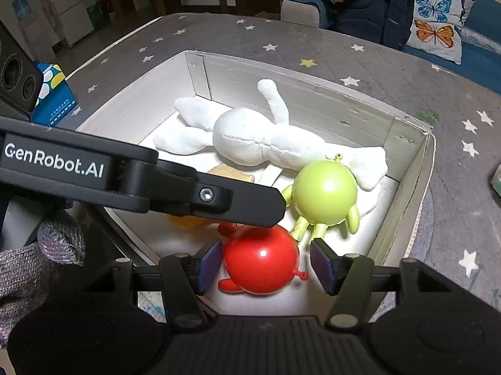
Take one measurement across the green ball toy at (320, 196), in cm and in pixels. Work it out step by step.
Actual span ≈ 4.8 cm
Opposite edges: (313, 161), (327, 227)
Apparent span = √((327 − 313)² + (227 − 161)²) = 67 px
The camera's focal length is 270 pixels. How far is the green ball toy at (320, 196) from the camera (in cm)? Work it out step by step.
Distance = focal length × actual span ÷ apparent span = 270 × 4.8 ÷ 67 = 19.3 cm
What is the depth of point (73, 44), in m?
2.88
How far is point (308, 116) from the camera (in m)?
0.24
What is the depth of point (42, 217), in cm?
9.0
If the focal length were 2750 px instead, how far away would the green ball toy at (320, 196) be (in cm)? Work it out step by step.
Distance = focal length × actual span ÷ apparent span = 2750 × 4.8 ÷ 67 = 197.0 cm
